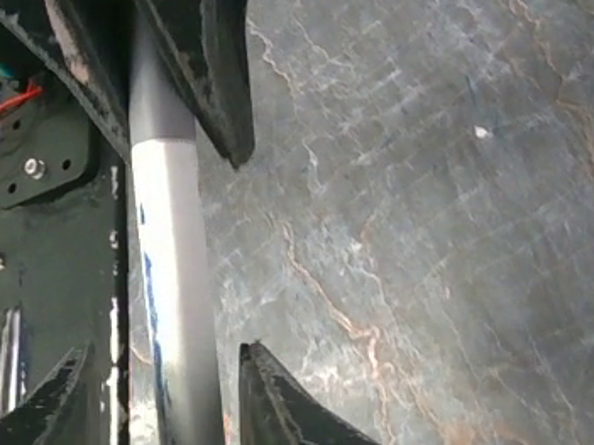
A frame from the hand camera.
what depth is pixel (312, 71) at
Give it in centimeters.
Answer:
31.8 cm
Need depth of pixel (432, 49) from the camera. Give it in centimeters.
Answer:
29.3 cm
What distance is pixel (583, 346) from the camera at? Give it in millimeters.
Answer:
232 mm
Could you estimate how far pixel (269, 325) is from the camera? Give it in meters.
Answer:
0.284 m
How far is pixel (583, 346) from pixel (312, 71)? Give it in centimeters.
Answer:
15.4 cm
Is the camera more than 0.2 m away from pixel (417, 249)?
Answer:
yes
